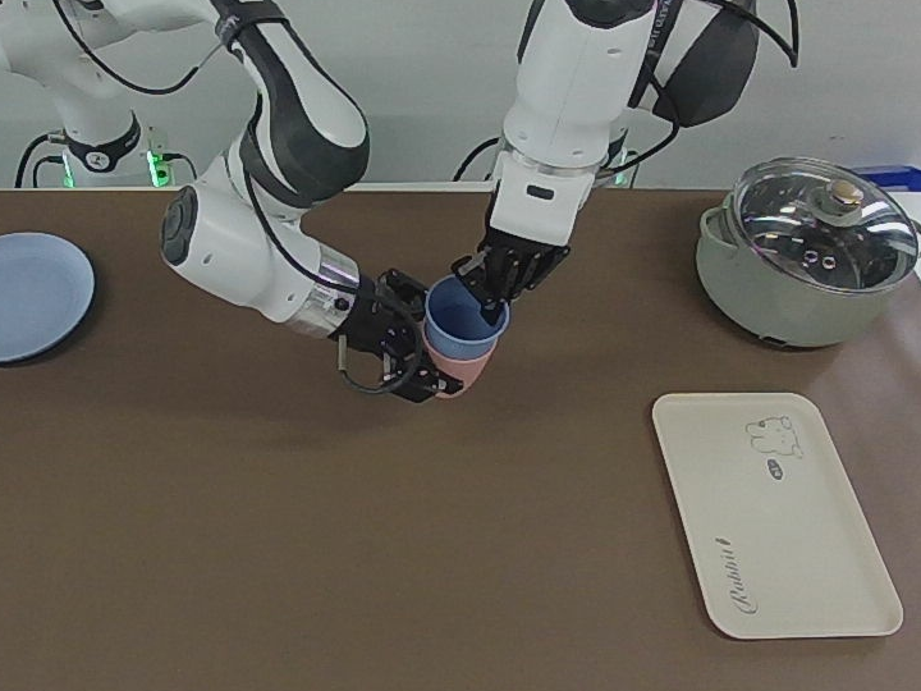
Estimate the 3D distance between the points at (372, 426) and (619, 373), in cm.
34.1
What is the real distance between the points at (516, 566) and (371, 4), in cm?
125.5
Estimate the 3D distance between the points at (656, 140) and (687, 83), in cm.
151.5
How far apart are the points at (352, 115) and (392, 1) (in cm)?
113.1
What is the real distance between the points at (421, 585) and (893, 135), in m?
1.932
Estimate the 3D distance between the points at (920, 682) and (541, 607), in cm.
39.8
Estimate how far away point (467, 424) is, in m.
1.002
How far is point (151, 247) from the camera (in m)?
1.171
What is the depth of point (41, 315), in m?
1.080
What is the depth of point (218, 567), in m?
0.889
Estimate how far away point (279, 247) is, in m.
0.694
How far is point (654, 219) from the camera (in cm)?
121.9
